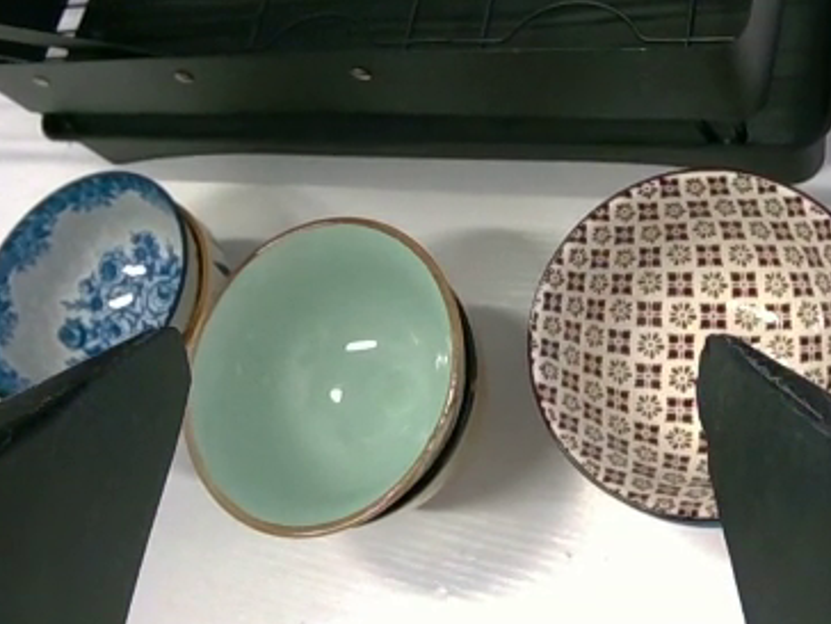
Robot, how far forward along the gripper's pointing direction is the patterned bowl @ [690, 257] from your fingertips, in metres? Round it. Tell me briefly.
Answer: 0.13 m or so.
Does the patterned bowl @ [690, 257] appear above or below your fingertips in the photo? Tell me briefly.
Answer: The patterned bowl @ [690, 257] appears above the fingertips in the photo.
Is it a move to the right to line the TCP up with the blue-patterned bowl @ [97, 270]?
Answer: no
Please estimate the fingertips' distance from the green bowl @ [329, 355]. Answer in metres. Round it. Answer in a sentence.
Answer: The gap is 0.24 m.
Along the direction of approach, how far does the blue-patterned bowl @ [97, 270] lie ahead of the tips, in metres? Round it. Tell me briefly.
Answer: About 0.20 m along the axis.
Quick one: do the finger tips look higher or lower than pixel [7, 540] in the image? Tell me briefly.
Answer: The finger tips are higher in the image.
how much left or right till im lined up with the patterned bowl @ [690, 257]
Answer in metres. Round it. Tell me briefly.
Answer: For the patterned bowl @ [690, 257]: 0.09 m to the right.
